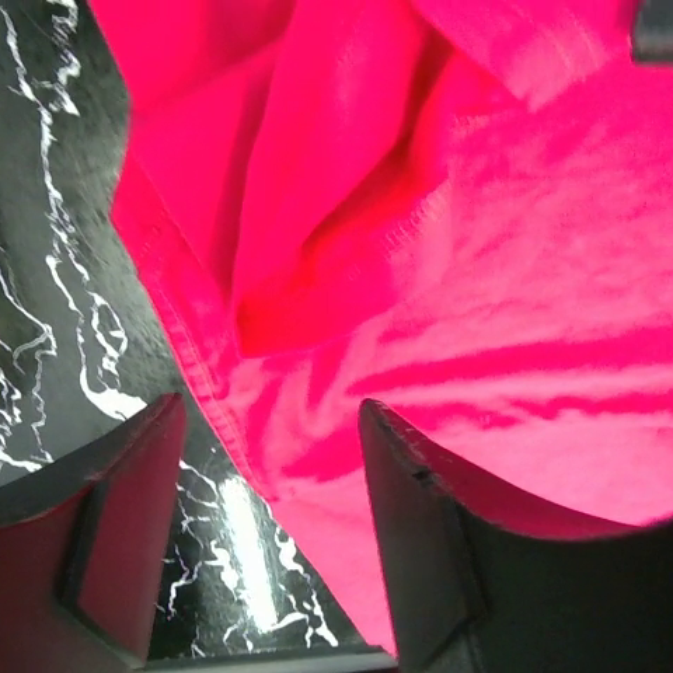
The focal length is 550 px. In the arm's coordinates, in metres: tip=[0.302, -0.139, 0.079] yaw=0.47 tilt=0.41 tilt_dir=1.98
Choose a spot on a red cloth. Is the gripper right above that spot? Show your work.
Red cloth: pixel (436, 209)
Spot straight below the gripper: (269, 346)
Offset right in the picture ≈ 0.046 m
Offset up in the picture ≈ 0.049 m
Picture right, in the arm's axes = (cos(yaw), sin(yaw)) = (cos(0.47), sin(0.47)) = (0.892, 0.453)
Picture up, in the arm's axes = (-sin(yaw), cos(yaw)) = (-0.453, 0.892)
Move = offset right * picture right + offset up * picture up = 0.046 * (0.892, 0.453) + 0.049 * (-0.453, 0.892) = (0.019, 0.065) m
Target = tip + move = (0.302, -0.139) + (0.019, 0.065) = (0.321, -0.074) m
Distance to move = sqrt(0.019^2 + 0.065^2) = 0.068 m
Lined up (within 0.02 m)? 0.068 >= 0.02, so no
